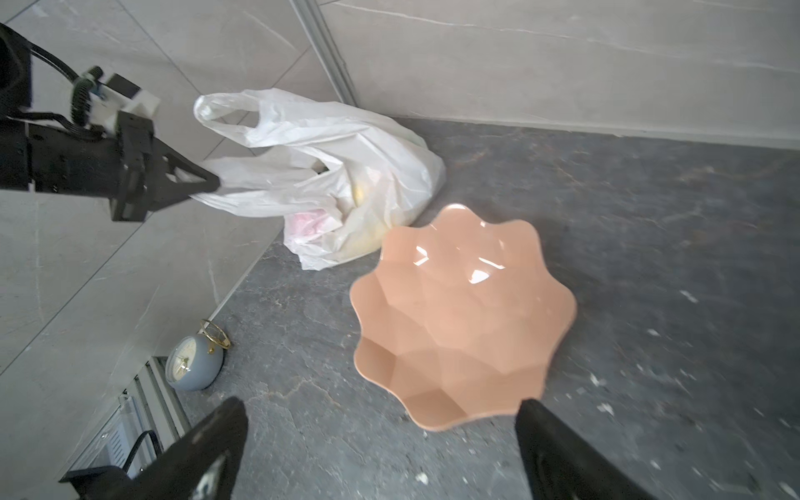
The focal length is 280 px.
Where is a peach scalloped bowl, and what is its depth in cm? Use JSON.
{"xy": [465, 311], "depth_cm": 37.0}
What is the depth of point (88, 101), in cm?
29.2
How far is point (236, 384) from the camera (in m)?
0.464
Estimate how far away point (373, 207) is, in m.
0.448
